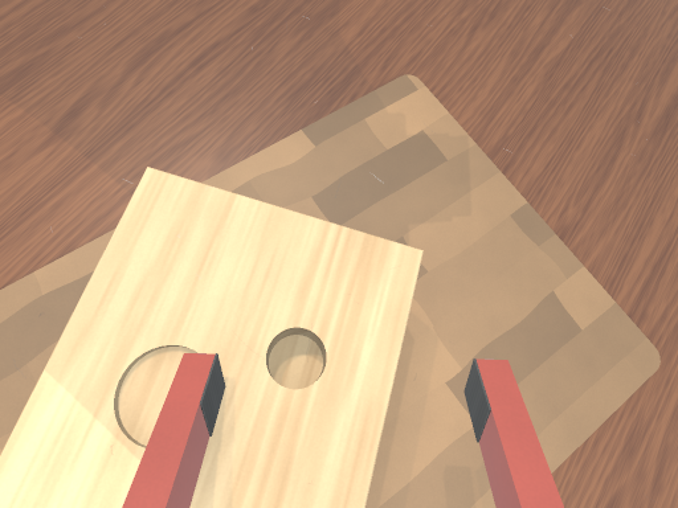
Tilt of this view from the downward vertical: 20 degrees
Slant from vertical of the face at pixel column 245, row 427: 90 degrees
